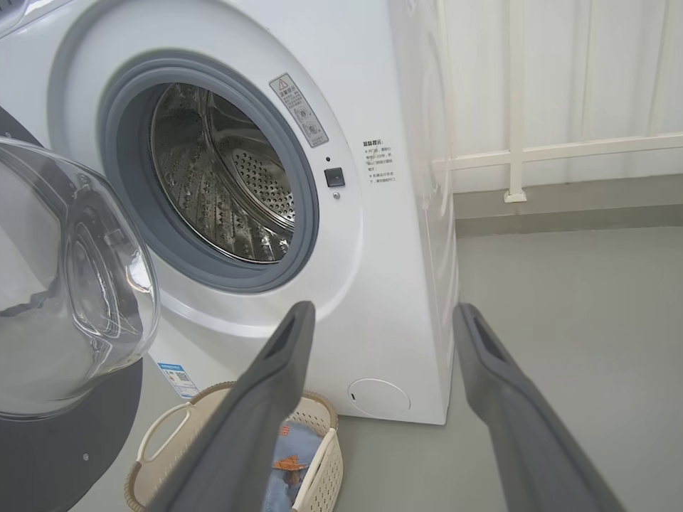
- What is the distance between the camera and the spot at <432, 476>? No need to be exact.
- about 0.51 m
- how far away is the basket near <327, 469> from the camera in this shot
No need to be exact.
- about 0.45 m
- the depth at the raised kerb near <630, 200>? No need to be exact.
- about 0.94 m
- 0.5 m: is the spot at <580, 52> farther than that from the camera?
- yep
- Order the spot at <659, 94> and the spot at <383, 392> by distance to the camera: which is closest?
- the spot at <383, 392>
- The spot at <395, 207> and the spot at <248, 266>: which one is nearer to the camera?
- the spot at <395, 207>
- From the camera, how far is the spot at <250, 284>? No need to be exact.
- about 0.54 m
